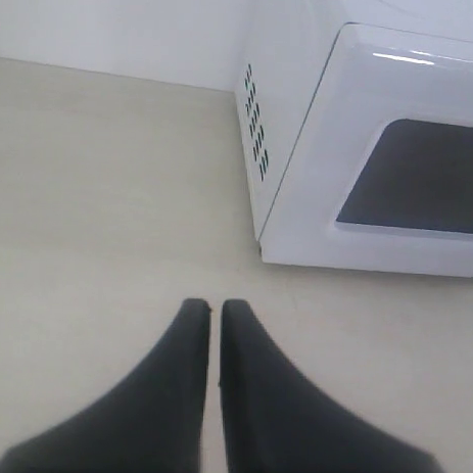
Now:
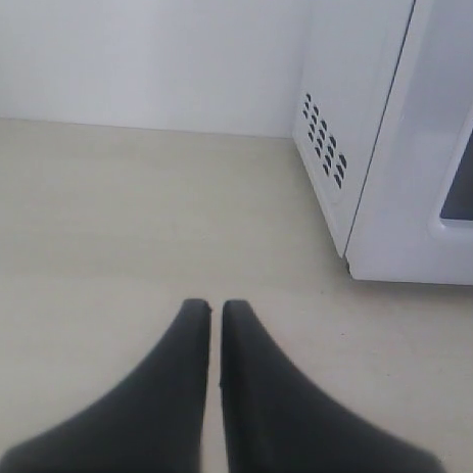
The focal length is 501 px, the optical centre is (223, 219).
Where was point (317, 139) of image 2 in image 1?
[251, 118]
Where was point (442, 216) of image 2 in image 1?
[338, 220]
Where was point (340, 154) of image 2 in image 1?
[265, 150]
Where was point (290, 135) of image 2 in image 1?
[233, 91]
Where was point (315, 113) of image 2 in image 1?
[252, 91]
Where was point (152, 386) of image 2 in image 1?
on the gripper
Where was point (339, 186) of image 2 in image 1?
[262, 179]
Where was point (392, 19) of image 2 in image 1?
[312, 62]
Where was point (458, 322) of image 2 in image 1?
[340, 298]
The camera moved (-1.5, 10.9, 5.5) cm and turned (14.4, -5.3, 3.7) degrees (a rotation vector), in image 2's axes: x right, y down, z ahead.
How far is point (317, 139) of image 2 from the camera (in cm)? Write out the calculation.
Same point in image 1: (251, 118)
Lens distortion: small
Without the rotation = (251, 118) rotated by (-14.4, 5.3, -3.7) degrees = (295, 242)
Shift in y = 242 - 139 = 103 px
Pixels from centre = 242 - 219 = 23 px
Depth = (focal length * move down - pixels from centre * move ahead) / shift = (501 * 10.9 - 23 * 5.5) / 103 = (5460.9 - 126.5) / 103 = 5334.4 / 103 = 51.8 cm
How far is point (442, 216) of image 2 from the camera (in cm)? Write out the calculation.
Same point in image 1: (338, 220)
Lens distortion: small
Without the rotation = (338, 220) rotated by (-14.4, 5.3, -3.7) degrees = (397, 341)
Shift in y = 341 - 216 = 125 px
Pixels from centre = 341 - 219 = 122 px
Depth = (focal length * move down - pixels from centre * move ahead) / shift = (501 * 10.9 - 122 * 5.5) / 125 = (5460.9 - 671) / 125 = 4789.9 / 125 = 38.3 cm
